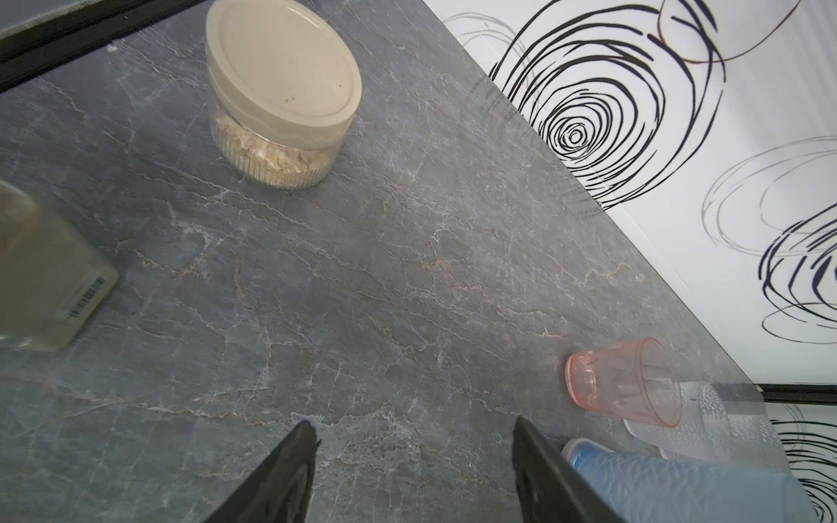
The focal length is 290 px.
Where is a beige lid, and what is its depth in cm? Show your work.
Position in the image: (280, 62)
Opposite edges: (209, 74), (359, 74)
Size in pixels = 359 - 209 = 150 px
Real size ≈ 7.9 cm
Distance = focal length * real size / size in pixels = 290 * 7.9 / 150 = 15.3 cm
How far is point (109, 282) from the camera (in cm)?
14.3
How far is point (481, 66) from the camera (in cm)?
44.2
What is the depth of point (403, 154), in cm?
28.6
